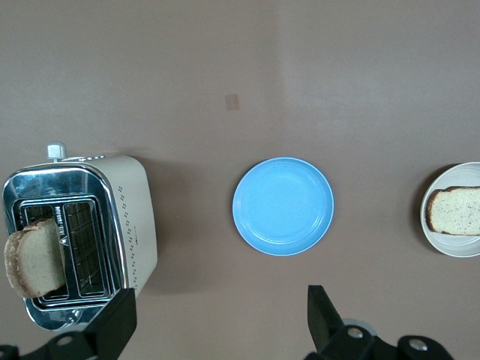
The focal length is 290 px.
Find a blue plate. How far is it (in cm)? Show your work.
Pixel: (283, 205)
Opposite edges: (232, 206), (334, 206)
Apparent size = 334 - 232 = 102 px
Actual size ≈ 20.1 cm
Depth = focal length · actual size / apparent size = 290 · 20.1 / 102 = 57.1 cm
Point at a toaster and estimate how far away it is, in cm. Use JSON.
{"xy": [75, 232], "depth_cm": 41.5}
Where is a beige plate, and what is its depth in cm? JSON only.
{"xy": [451, 245], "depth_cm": 60.1}
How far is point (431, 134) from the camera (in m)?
0.575
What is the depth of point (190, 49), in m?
0.537
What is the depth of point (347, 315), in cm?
63.4
